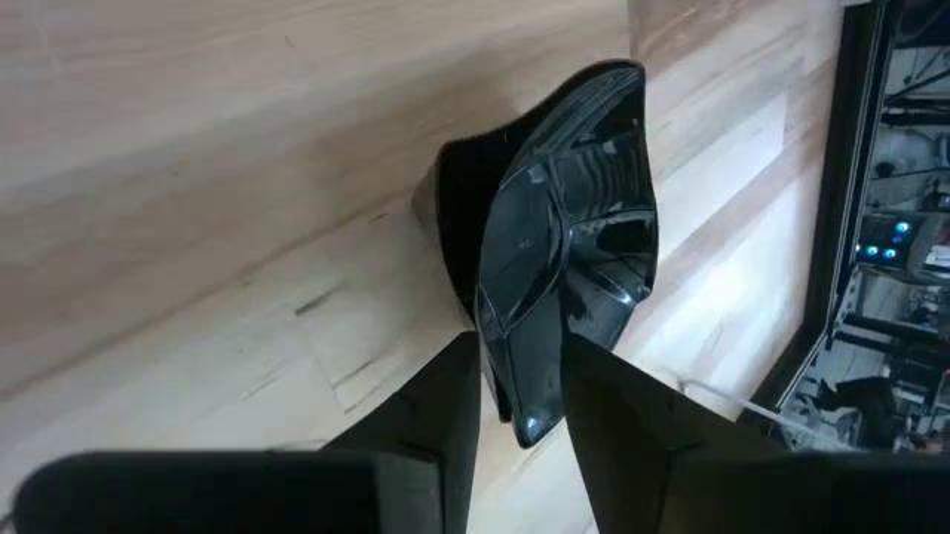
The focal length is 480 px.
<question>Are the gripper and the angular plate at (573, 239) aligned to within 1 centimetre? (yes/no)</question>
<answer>No.</answer>
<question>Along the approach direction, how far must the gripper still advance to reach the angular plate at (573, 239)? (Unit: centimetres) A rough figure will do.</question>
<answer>4</answer>
